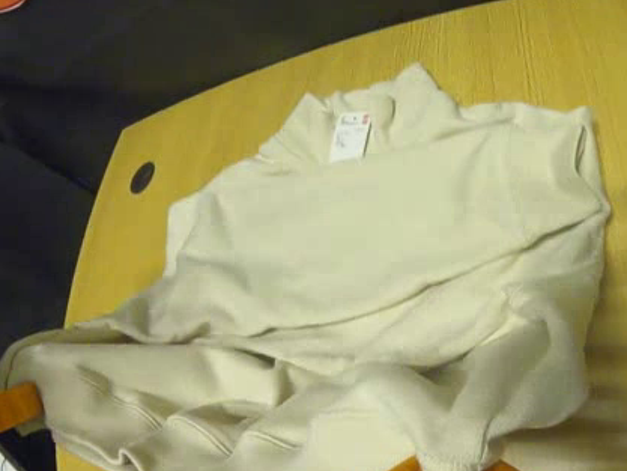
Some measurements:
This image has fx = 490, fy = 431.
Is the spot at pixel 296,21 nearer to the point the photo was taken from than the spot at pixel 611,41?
No.
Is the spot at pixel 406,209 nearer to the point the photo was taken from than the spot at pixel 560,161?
No.
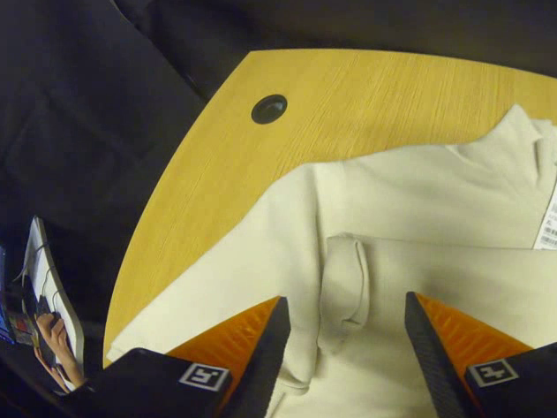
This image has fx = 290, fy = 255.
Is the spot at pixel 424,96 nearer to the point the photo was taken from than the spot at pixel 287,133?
Yes.
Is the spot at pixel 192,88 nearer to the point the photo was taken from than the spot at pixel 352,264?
No.
